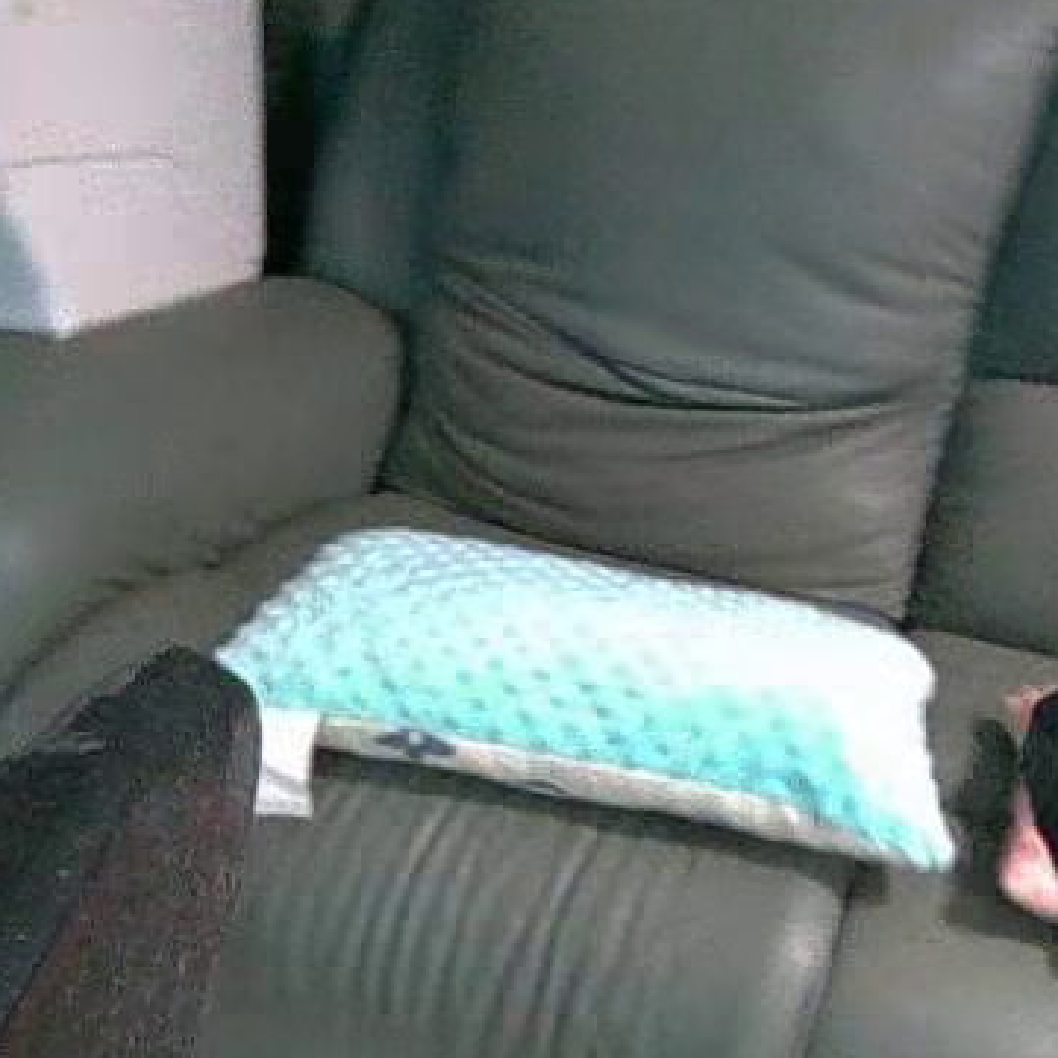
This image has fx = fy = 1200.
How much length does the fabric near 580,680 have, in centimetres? 42 cm
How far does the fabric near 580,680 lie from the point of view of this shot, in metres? 0.72 m
